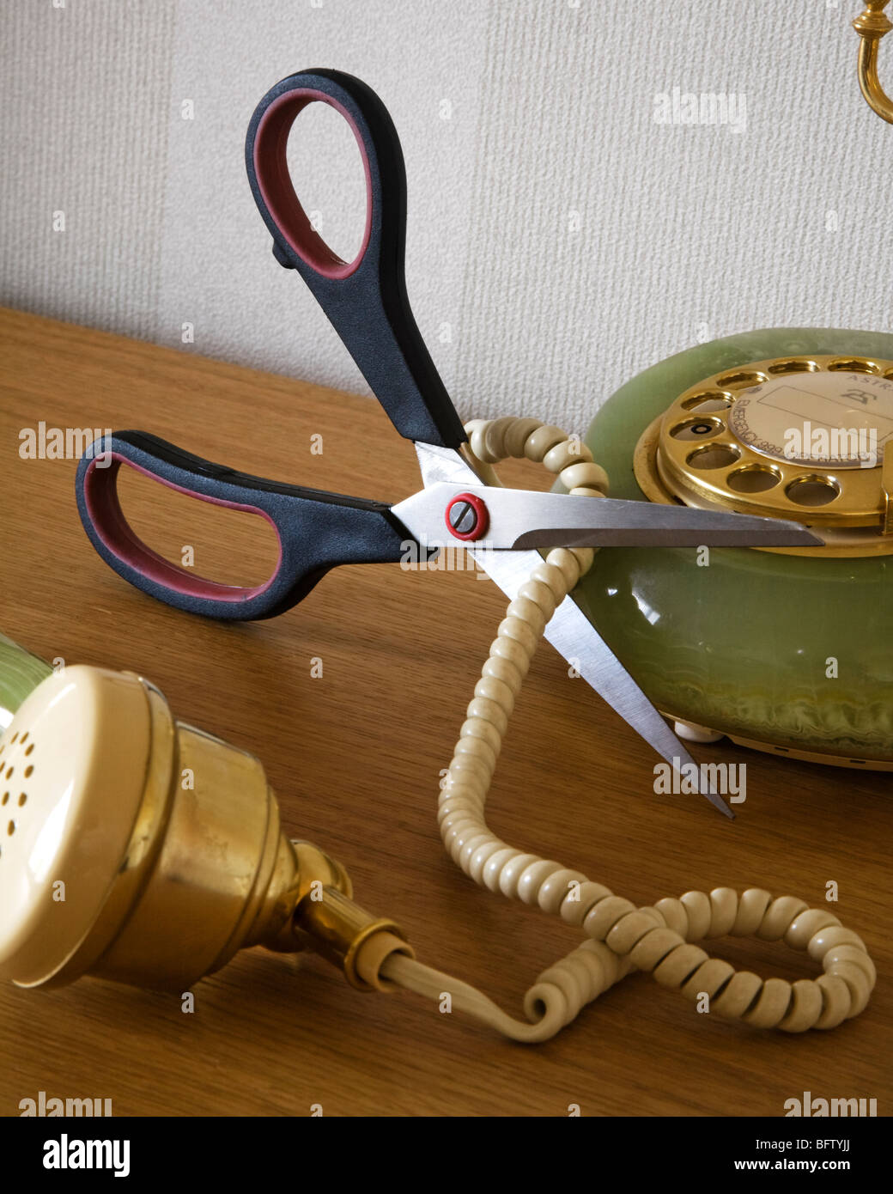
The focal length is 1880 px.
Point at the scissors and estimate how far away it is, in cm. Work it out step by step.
Pixel: (410, 416)
Edge pixels: (250, 129), (727, 810)
Size in the image = sqrt((727 - 250)**2 + (810 - 129)**2) = 831 px
True size ~ 21.3 cm
Depth = focal length * true size / size in the image = 1880 * 21.3 / 831 = 48.2 cm
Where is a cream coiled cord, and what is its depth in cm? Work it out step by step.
Pixel: (583, 896)
Edge pixels: (468, 428), (721, 1015)
Size in the image = sqrt((721 - 468)**2 + (1015 - 428)**2) = 639 px
True size ~ 14.0 cm
Depth = focal length * true size / size in the image = 1880 * 14.0 / 639 = 41.2 cm
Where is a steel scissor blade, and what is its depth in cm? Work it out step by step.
Pixel: (593, 520)
Edge pixels: (393, 510), (819, 539)
Size in the image = sqrt((819 - 393)**2 + (539 - 510)**2) = 427 px
True size ~ 10.5 cm
Depth = focal length * true size / size in the image = 1880 * 10.5 / 427 = 46.2 cm
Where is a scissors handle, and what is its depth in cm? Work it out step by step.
Pixel: (373, 264)
Edge pixels: (288, 78), (431, 443)
Size in the image = sqrt((431 - 288)**2 + (443 - 78)**2) = 392 px
True size ~ 10.0 cm
Depth = focal length * true size / size in the image = 1880 * 10.0 / 392 = 48.0 cm
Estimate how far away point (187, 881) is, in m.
0.371
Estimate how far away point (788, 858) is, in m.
0.453
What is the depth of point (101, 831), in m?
0.361
